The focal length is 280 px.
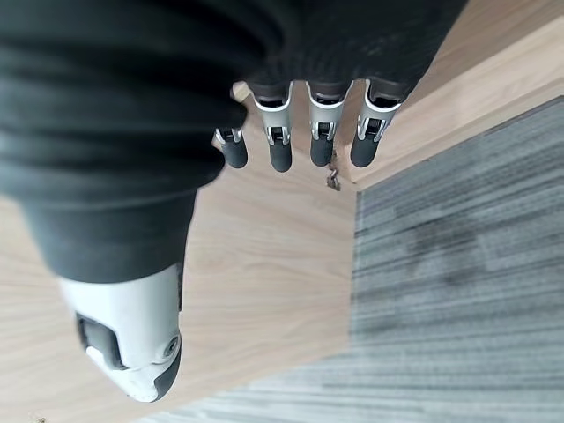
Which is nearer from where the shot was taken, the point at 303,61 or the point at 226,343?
the point at 303,61

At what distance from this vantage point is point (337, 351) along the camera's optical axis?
2.045ft

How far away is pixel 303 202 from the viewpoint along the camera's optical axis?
55.2cm

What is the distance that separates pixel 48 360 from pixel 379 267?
0.63m

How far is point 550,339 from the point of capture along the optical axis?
0.46m

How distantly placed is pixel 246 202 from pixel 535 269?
1.704ft

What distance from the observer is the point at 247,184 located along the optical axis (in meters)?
0.45

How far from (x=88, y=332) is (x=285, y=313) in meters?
0.47

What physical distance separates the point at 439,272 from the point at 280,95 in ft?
2.02

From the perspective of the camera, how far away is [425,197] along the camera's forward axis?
624 millimetres

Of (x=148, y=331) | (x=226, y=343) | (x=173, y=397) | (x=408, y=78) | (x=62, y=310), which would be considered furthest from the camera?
(x=226, y=343)

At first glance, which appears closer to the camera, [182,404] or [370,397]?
[182,404]

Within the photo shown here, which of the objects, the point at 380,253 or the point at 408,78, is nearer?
the point at 408,78

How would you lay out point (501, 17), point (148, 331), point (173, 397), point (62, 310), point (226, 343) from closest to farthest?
point (148, 331), point (62, 310), point (173, 397), point (226, 343), point (501, 17)

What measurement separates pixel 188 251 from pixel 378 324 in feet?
1.67

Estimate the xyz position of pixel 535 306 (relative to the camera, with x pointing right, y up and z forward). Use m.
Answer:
(0.467, -0.141, 0.476)

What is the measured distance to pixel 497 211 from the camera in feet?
1.74

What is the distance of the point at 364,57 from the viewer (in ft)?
0.23

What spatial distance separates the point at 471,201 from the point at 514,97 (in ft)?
0.65

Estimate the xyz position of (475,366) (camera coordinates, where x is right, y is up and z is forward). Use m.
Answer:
(0.394, -0.267, 0.522)

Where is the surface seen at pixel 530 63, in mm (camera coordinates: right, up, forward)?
(463, 283, 477)

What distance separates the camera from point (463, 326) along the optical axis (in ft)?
1.78

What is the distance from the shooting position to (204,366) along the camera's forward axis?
38.2cm
